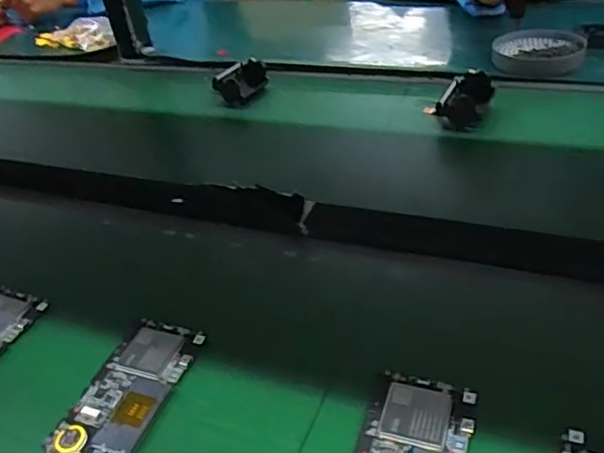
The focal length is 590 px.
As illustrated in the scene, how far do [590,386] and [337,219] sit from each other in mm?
254

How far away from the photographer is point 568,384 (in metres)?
0.468

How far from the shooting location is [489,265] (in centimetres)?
52.0

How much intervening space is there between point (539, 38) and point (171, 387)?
0.681m

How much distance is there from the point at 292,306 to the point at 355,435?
0.446ft

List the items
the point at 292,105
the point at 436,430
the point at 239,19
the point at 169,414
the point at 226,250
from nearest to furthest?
the point at 436,430 < the point at 169,414 < the point at 226,250 < the point at 292,105 < the point at 239,19

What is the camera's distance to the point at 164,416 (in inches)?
16.01

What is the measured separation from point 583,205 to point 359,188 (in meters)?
0.248

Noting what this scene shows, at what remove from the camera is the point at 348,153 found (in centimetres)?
71.5

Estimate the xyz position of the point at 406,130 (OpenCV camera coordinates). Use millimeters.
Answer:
(125, -115, 701)

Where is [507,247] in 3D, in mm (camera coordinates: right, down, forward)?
(181, 18, 515)

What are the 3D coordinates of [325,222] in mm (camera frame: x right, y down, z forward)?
(22, -4, 559)

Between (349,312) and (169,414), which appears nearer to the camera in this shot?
(169,414)

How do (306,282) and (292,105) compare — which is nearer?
(306,282)

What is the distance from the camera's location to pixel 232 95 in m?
0.800

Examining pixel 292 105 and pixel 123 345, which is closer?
pixel 123 345

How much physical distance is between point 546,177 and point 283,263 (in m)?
0.327

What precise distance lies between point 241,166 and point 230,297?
0.336 metres

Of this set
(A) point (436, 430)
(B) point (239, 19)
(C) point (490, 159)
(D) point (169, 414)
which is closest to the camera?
(A) point (436, 430)

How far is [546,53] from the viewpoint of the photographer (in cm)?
75.3

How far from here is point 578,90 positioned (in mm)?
716

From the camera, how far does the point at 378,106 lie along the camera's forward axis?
752mm

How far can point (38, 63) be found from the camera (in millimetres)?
1133
